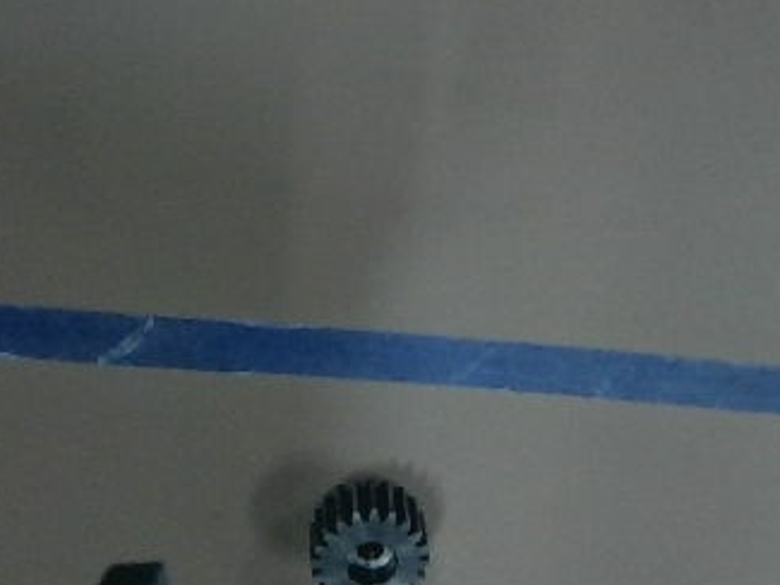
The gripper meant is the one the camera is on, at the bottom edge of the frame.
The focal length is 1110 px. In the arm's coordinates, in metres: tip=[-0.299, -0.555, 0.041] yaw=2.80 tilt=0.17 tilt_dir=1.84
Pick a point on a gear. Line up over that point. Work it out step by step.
Gear: pixel (366, 543)
Spot straight below the gripper: (456, 428)
Offset right in the picture ≈ -0.018 m
Offset up in the picture ≈ -0.018 m
Picture right, in the arm's axes = (cos(yaw), sin(yaw)) = (cos(2.80), sin(2.80)) = (-0.942, 0.335)
Picture up, in the arm's axes = (-sin(yaw), cos(yaw)) = (-0.335, -0.942)
Move = offset right × picture right + offset up × picture up = -0.018 × (-0.942, 0.335) + (-0.018) × (-0.335, -0.942) = (0.023, 0.011) m
Goal = tip + move = (-0.299, -0.555) + (0.023, 0.011) = (-0.276, -0.544) m
Distance to move = √(0.023² + 0.011²) = 0.025 m
Already lined up (within 0.02 m)? 0.025 ≥ 0.02, so no
